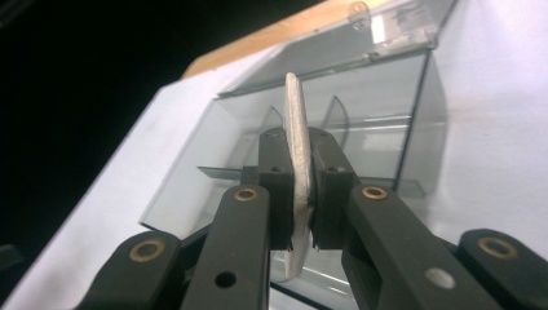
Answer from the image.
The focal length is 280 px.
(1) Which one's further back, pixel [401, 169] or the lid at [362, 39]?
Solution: the lid at [362, 39]
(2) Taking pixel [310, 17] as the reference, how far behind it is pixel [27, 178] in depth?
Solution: ~455mm
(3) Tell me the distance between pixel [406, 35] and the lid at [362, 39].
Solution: ~43mm
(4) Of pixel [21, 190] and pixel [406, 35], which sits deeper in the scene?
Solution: pixel [21, 190]
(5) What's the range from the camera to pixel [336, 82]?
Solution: ~179mm
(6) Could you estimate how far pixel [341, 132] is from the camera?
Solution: ~188mm
